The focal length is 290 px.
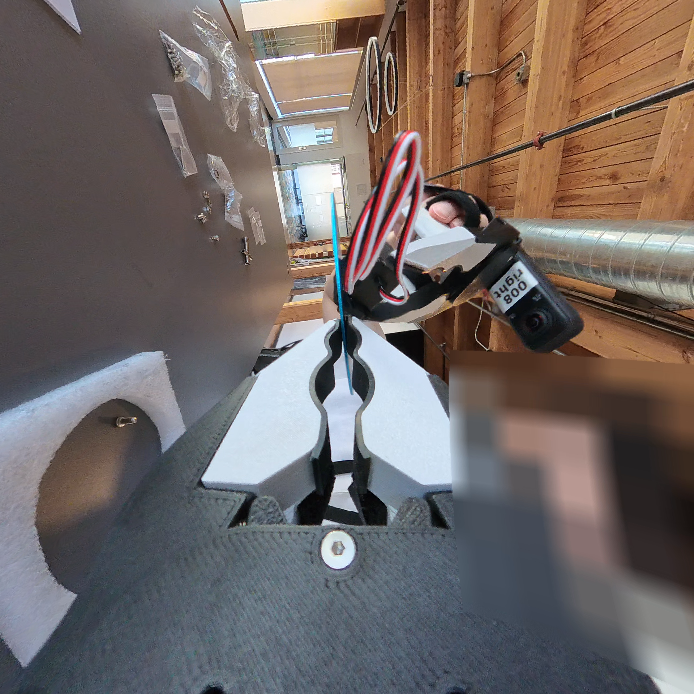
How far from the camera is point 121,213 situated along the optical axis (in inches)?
7.75

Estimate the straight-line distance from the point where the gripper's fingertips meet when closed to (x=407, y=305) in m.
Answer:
0.097

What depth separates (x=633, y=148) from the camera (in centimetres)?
196.7

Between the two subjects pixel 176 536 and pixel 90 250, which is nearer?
pixel 176 536

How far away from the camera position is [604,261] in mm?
1528

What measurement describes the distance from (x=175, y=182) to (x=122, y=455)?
246mm

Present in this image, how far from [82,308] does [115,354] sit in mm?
32

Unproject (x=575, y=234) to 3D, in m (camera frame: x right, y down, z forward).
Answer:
(1.359, -0.667, 1.731)

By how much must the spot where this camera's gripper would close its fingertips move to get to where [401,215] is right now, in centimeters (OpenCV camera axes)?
(4.0, -7.9, 5.5)

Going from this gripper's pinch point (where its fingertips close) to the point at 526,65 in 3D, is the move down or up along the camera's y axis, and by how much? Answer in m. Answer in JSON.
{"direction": "up", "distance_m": 2.638}

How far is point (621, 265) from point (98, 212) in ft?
6.520

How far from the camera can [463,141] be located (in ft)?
11.464

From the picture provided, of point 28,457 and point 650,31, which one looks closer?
point 28,457

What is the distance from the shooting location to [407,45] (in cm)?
490.3

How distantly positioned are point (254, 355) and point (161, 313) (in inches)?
9.17

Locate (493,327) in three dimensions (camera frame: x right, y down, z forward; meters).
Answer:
(1.651, -0.218, 3.281)

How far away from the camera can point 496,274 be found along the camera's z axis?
273 millimetres

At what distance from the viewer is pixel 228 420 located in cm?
8.0

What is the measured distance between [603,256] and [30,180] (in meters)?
2.085

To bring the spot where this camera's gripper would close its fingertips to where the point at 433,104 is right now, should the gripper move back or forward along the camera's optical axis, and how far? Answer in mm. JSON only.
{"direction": "forward", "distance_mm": 4123}

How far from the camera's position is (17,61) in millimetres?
138

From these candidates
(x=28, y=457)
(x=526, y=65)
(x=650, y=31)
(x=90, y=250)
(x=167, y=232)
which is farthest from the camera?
(x=526, y=65)

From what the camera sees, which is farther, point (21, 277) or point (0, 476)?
point (21, 277)

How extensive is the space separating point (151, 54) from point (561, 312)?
42.4cm

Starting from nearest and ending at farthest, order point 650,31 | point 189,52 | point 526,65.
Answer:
point 189,52 → point 650,31 → point 526,65

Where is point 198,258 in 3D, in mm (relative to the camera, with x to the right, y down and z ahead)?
(-155, -92, 305)

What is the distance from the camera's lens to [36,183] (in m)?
0.140
